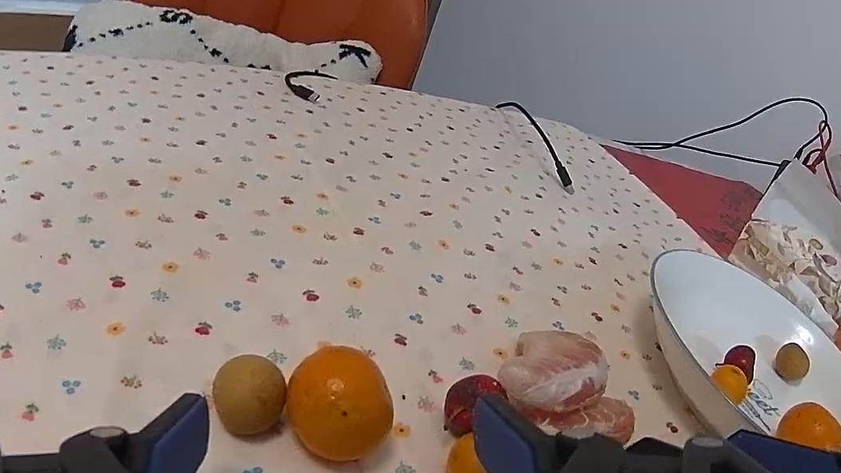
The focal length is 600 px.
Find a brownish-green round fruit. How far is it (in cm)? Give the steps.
Position in the image: (249, 394)
Opposite edges: (245, 438), (251, 353)
Span in the image = √((251 - 245)² + (438 - 353)²) = 85 px
Physical span ≈ 3.0 cm
Distance = focal length · physical span / span in the image = 600 · 3.0 / 85 = 21.2 cm
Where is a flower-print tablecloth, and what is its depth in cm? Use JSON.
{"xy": [110, 208], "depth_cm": 29.2}
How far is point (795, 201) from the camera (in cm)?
43.7
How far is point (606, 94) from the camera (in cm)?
120.4
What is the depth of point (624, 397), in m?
0.280
